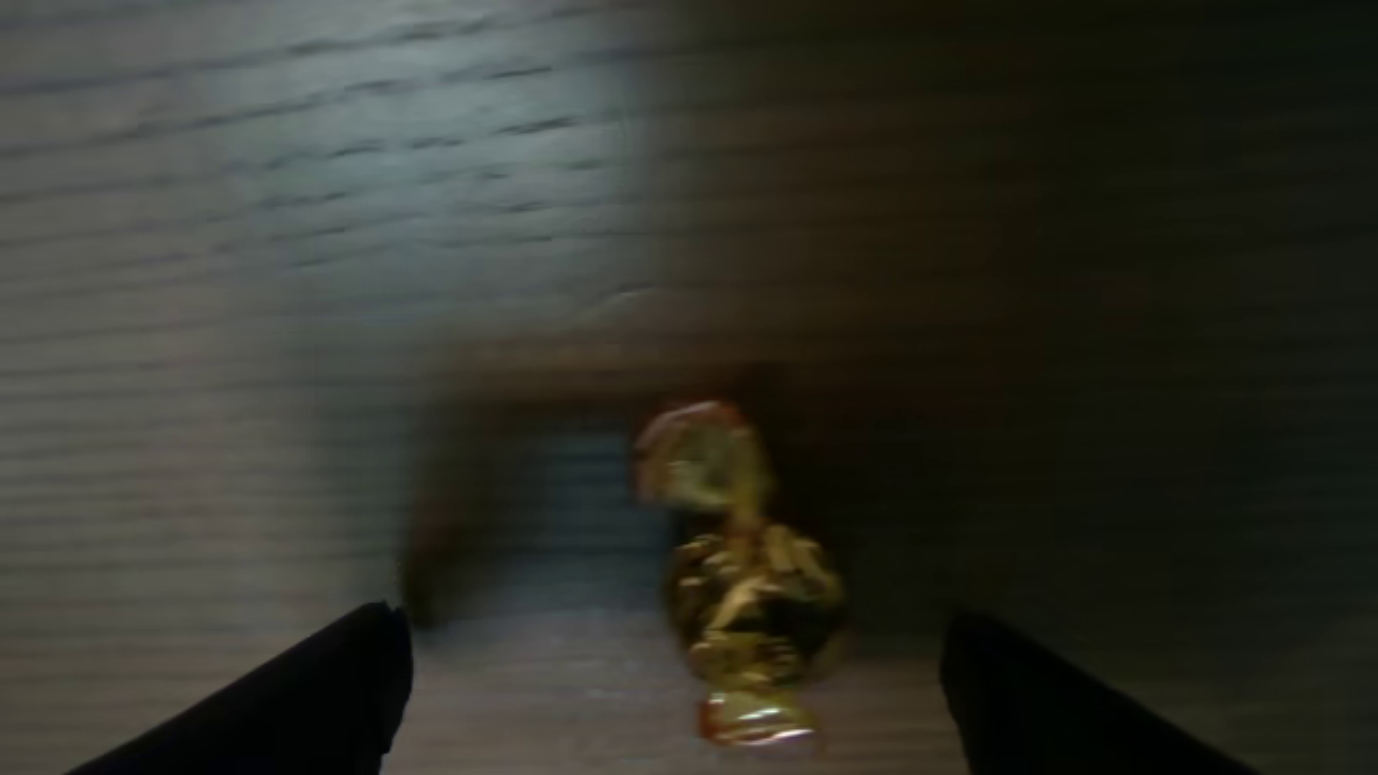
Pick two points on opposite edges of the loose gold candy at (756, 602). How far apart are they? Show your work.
Real size: about 4.4 cm
Opposite edges: (706, 401), (790, 737)
Size in pixels = sqrt((790 - 706)^2 + (737 - 401)^2) = 346 px
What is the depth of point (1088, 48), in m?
0.069
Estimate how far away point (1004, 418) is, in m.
0.086
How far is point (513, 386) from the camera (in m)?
0.084
